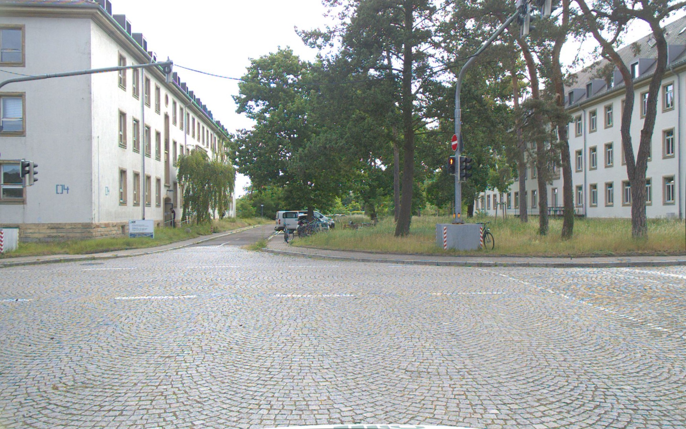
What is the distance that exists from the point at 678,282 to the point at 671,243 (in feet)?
29.6

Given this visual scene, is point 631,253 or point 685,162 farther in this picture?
point 685,162

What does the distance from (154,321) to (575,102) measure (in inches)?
2452

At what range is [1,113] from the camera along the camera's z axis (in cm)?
3080

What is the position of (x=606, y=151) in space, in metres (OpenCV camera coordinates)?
(24.50, -5.40, 54.86)

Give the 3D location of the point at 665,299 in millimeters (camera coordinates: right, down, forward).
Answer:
(5823, 1542, 10615)

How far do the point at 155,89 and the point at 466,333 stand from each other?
137 feet

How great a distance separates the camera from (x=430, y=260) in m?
19.1

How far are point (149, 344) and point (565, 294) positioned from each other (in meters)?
7.77

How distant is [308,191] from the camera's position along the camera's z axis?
40.4m

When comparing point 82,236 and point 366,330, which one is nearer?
point 366,330

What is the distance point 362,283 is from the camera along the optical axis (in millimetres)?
12711

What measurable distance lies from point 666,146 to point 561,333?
45.0 metres

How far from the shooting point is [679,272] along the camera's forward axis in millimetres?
14978

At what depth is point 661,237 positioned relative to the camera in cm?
2058

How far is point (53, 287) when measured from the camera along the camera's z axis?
41.2ft

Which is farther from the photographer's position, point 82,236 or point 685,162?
point 685,162

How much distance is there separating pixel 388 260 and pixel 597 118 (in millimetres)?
44242

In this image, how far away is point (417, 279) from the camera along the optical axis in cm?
1360

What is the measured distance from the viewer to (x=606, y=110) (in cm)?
5487

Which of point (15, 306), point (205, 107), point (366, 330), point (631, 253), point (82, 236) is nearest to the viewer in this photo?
point (366, 330)

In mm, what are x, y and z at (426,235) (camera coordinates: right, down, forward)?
(3841, 1132, 28631)

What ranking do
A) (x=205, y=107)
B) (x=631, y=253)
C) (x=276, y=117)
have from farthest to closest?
1. (x=205, y=107)
2. (x=276, y=117)
3. (x=631, y=253)
